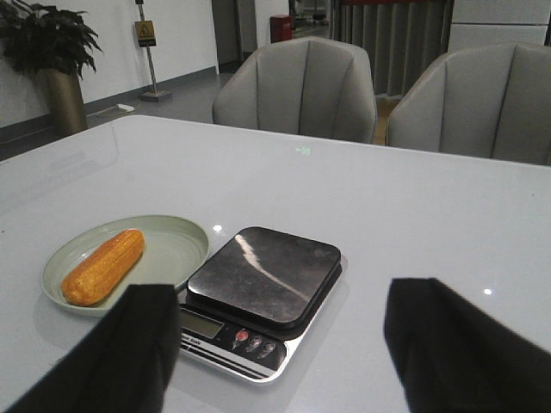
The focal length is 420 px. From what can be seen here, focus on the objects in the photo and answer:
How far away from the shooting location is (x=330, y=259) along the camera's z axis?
47.5 centimetres

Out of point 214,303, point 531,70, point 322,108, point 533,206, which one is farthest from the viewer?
point 322,108

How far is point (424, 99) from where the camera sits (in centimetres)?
107.1

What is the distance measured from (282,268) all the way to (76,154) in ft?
2.200

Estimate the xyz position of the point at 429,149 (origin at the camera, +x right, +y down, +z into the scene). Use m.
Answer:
(0.402, -0.121, 1.095)

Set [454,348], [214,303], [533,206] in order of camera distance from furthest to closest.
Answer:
[533,206] → [214,303] → [454,348]

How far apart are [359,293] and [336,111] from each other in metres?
0.798

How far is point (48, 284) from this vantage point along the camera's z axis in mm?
489

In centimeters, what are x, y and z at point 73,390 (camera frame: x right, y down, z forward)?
(-3.3, 3.2, 7.0)

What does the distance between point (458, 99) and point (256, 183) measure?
2.042 feet

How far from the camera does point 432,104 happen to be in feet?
3.533

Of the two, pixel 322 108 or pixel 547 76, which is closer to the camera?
pixel 547 76

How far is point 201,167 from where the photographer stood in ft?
2.754

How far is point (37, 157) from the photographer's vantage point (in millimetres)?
933

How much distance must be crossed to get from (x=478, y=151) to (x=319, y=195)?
23.13 inches

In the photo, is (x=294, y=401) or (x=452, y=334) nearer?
(x=452, y=334)

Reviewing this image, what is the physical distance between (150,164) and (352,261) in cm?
50.3

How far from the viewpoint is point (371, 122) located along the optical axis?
3.558ft

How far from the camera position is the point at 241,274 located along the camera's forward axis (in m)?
0.460

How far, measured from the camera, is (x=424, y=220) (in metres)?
0.619

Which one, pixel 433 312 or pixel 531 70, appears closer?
pixel 433 312

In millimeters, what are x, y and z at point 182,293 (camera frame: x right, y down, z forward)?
(-98, 105, 460)

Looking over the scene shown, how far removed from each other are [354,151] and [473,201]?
0.923 ft
